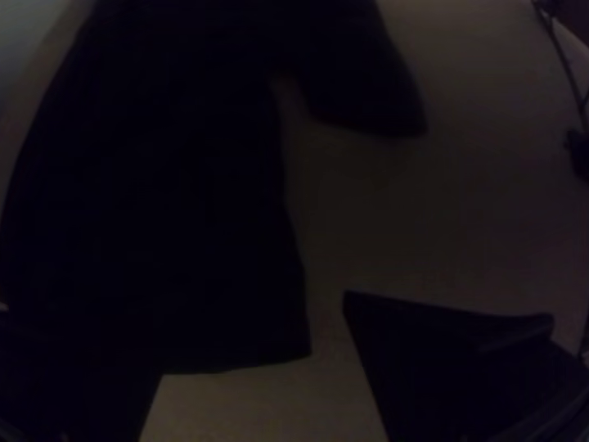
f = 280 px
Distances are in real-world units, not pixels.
- Give me the direct distance from the spot at pixel (327, 338) to the spot at pixel (312, 308).
- 2.0 cm
- Work out which of the spot at pixel (458, 59) and the spot at pixel (327, 338) is closer to the camera.
- the spot at pixel (327, 338)
- the spot at pixel (410, 43) or the spot at pixel (489, 191) nearer to camera
- the spot at pixel (489, 191)
- how far away is the spot at pixel (353, 169) from the camera in this shot
- 16.6 cm
- what is distance of the spot at pixel (395, 179) to the camera
- 16.3 cm
- How far is the spot at pixel (312, 308) from where the picture was taken?
- 15.4 cm
- dist the spot at pixel (410, 43) to the spot at pixel (353, 169)?
- 12.6 cm
